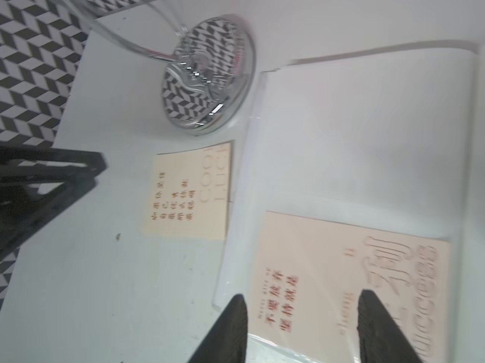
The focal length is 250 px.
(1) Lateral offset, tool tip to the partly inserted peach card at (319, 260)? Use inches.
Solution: right by 1.2 in
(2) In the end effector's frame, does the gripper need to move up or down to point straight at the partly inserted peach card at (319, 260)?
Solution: down
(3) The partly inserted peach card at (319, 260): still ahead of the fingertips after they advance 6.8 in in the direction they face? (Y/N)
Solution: N
